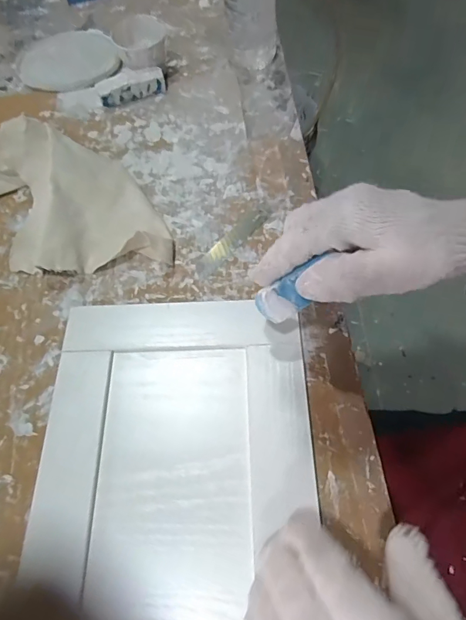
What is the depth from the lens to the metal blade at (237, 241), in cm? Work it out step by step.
Edge pixels: (198, 274), (265, 209)
True size across the view ≈ 8.2 cm
Apparent size = √((265 − 198)² + (274 − 209)²) = 93 px
Focal length ≈ 420 px
Distance from the camera = focal length × true size / apparent size = 420 × 8.2 / 93 = 37.0 cm
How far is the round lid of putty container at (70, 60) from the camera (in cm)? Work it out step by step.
Edge pixels: (18, 74), (118, 49)
True size across the view ≈ 12.6 cm
Apparent size = √((118 − 18)² + (74 − 49)²) = 103 px
Distance from the camera = focal length × true size / apparent size = 420 × 12.6 / 103 = 51.4 cm
